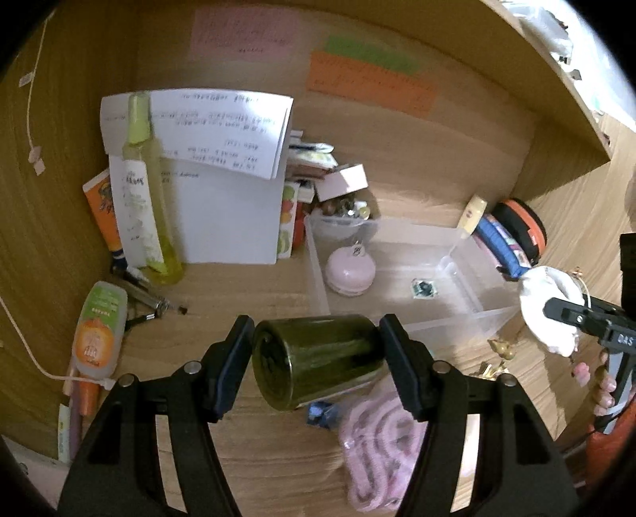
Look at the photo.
From the viewpoint of this photo, the spot at (481, 221) is 44 centimetres away.
Seen from the camera, the spot at (293, 142) lies at a depth of 28 centimetres.
The distance from the spot at (273, 55) to the spot at (298, 374) is 36 centimetres.
The depth of the spot at (439, 327) is 20 centimetres.
Ranking the spot at (273, 55) and the spot at (307, 353) by depth, the farther comes out as the spot at (273, 55).
Seen from the camera, the spot at (344, 135) lies at a depth of 34 centimetres.
The spot at (298, 374) lies at roughly 8 centimetres from the camera.
The Euclidean distance from the spot at (344, 135) to the spot at (293, 142) measures 11 centimetres.
